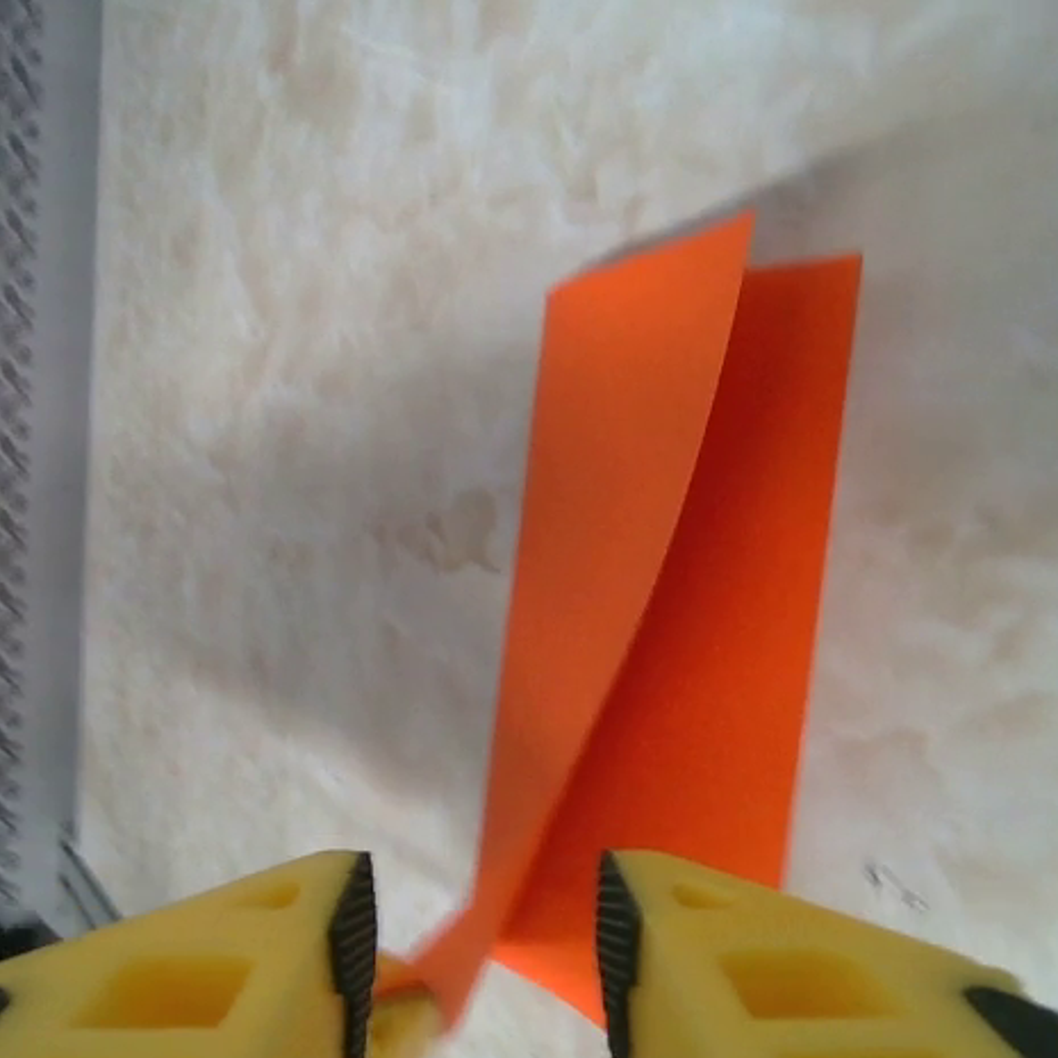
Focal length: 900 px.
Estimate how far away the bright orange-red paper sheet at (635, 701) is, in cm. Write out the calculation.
Real span ≈ 19.7 cm
Edges: (562, 997), (745, 264)
Apparent span = √((745 − 562)² + (997 − 264)²) = 755 px
Depth = focal length × real span ÷ apparent span = 900 × 19.7 ÷ 755 = 23.5 cm
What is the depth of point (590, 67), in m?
0.24
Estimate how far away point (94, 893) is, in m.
0.67
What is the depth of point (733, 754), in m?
0.20
